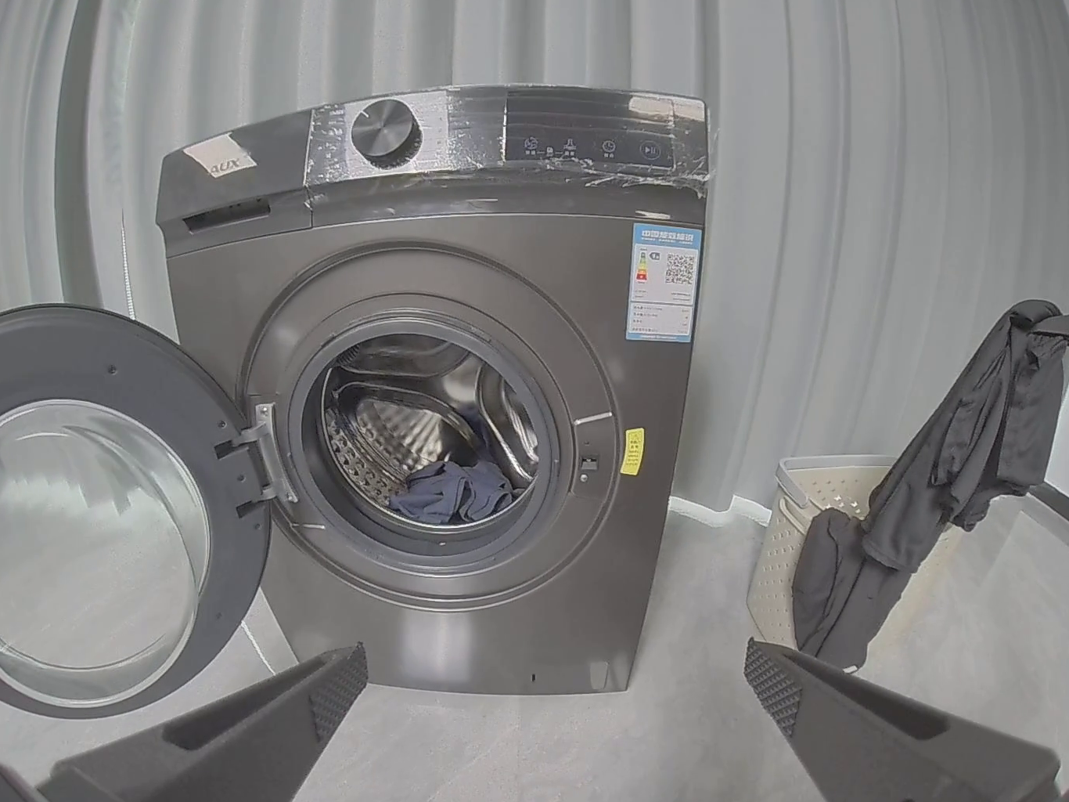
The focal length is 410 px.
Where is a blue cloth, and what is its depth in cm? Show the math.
Position in the image: (440, 494)
Edge pixels: (390, 499), (509, 485)
Span in pixels = √((509 − 390)² + (499 − 485)²) = 120 px
True span ≈ 18.5 cm
Depth = focal length × true span ÷ span in pixels = 410 × 18.5 ÷ 120 = 63.2 cm
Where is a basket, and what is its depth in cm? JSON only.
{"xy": [822, 482], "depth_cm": 74.8}
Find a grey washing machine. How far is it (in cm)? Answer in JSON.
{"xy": [456, 281], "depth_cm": 37.0}
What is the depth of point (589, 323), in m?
0.380
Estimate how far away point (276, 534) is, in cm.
48.6
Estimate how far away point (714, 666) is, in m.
0.694
